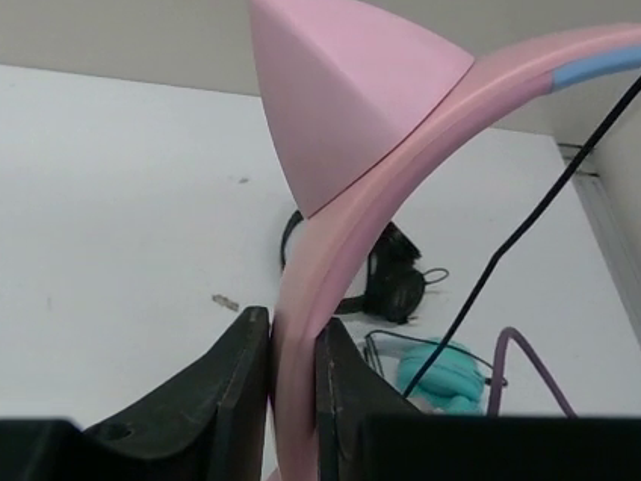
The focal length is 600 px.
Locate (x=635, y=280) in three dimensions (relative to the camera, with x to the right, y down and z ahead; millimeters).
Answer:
(460, 59, 864)

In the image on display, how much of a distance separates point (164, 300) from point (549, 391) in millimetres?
459

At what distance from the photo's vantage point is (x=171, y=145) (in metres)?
0.722

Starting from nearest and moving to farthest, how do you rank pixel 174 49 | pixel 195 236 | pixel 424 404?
pixel 424 404, pixel 195 236, pixel 174 49

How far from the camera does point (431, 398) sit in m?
0.615

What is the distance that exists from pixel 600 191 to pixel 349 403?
987 mm

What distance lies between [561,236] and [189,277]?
534 mm

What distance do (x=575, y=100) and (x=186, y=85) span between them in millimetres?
577

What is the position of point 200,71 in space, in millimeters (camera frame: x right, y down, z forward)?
(-153, -214, 761)

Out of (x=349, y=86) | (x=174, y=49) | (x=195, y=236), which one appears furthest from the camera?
(x=174, y=49)

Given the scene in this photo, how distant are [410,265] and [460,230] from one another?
0.154 meters

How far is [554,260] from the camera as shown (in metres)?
0.820

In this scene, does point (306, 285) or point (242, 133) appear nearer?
point (306, 285)

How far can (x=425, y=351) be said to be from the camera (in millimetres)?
604

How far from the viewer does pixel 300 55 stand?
0.394 feet

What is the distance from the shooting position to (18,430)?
0.035 meters

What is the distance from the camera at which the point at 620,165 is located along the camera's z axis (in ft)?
3.188

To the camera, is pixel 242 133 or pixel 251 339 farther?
pixel 242 133

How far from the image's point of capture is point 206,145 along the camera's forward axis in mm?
739

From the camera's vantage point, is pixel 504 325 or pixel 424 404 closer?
pixel 424 404

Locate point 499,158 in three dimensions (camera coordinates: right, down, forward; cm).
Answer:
(27.0, -12.4, 90.0)

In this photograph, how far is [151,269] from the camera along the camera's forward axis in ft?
2.058

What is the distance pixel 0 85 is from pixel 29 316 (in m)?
0.301
